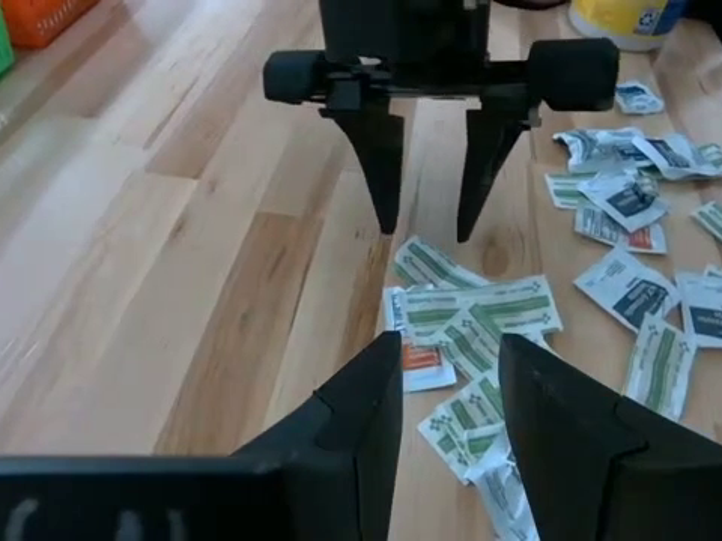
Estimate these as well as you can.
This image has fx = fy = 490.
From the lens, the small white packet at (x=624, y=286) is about 297 mm away.
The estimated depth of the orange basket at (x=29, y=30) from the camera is 369 mm.
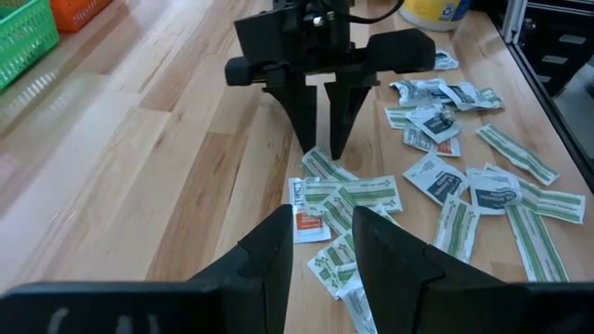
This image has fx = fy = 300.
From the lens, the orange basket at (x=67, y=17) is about 367 mm away.
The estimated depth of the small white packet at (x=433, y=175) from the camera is 296 mm.
